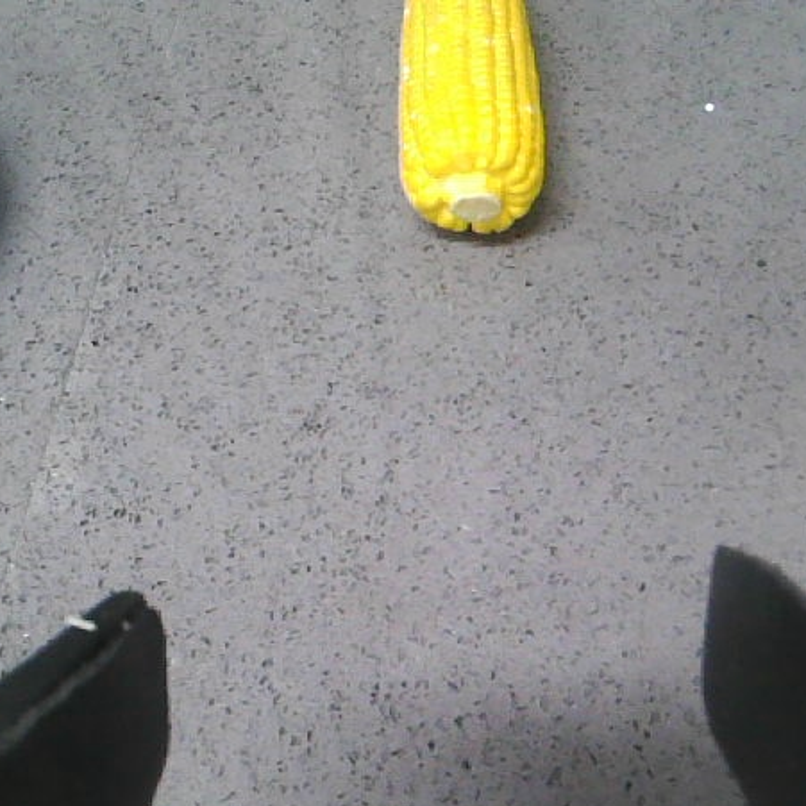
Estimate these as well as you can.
**Question:** Determine where the corn lies with respect to the gripper's fingertips, reporting x, y, z in inches with camera axes x right, y down, z forward.
**Answer:** [0.5, -5.7, 7.3]

